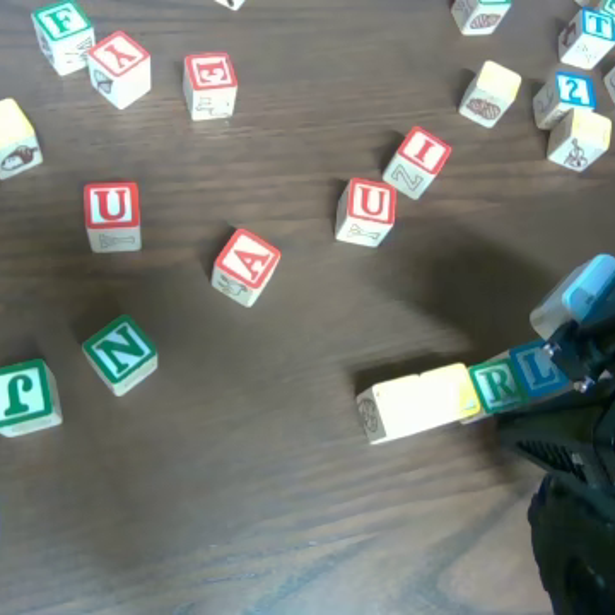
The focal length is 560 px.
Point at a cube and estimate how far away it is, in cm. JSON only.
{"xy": [245, 267], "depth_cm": 31.5}
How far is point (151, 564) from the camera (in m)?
0.28
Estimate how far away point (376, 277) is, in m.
0.36
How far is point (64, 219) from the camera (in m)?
0.34
